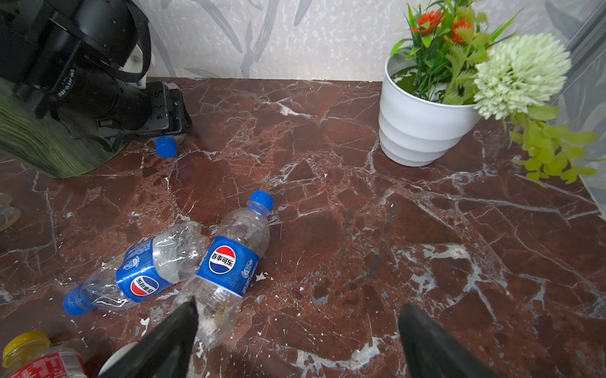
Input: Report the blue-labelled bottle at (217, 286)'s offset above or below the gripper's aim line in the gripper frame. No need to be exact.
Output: down: 82 mm
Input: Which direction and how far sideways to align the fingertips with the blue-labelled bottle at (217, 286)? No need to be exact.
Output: left: 72 mm
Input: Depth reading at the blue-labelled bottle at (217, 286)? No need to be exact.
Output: 204 mm
